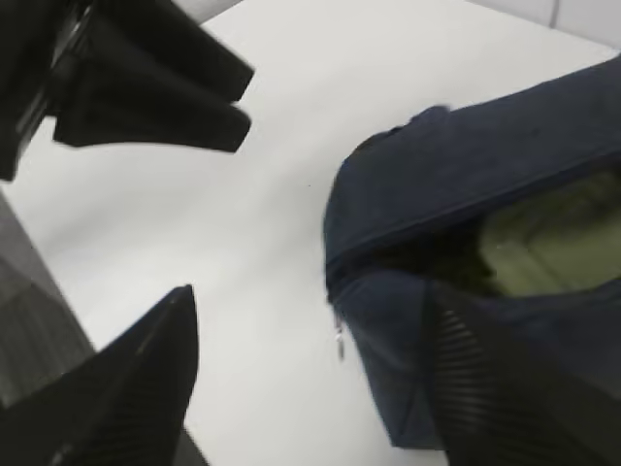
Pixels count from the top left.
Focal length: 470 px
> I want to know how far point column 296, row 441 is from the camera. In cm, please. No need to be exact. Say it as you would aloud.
Thirty-four centimetres.
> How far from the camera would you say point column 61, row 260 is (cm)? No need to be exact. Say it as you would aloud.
Fifty centimetres.
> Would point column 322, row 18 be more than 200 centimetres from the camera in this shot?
No.
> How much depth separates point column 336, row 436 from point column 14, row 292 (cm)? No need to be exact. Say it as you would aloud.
One hundred five centimetres.
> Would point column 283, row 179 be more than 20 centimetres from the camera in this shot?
Yes.
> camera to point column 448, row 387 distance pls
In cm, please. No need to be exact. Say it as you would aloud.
Ten centimetres.
